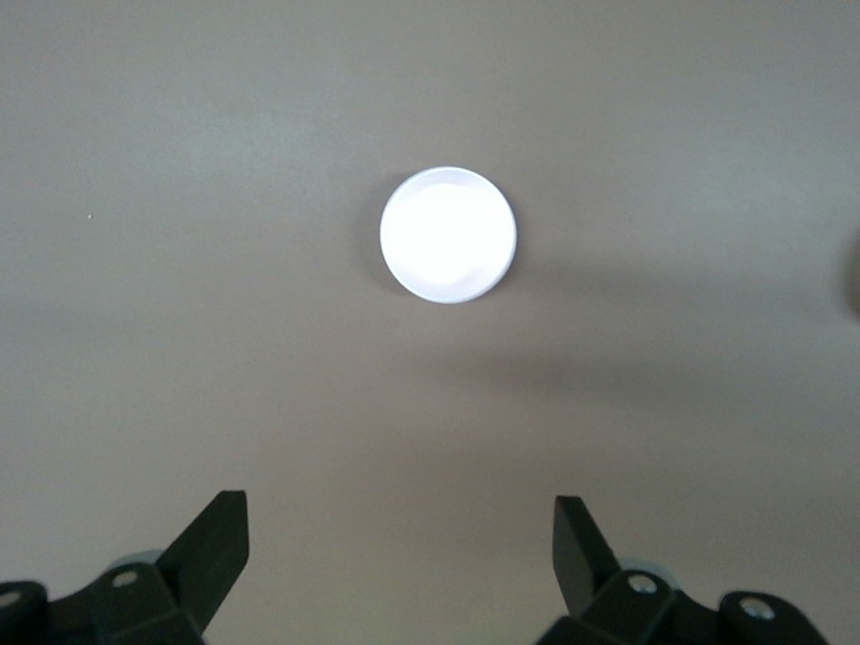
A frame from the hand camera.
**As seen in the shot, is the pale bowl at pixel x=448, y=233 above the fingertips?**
Yes.

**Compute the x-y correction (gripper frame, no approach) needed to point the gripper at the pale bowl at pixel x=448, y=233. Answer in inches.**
Move 0.9 inches to the right and 4.8 inches up.

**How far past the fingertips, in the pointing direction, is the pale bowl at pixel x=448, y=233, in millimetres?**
It's 345 millimetres.

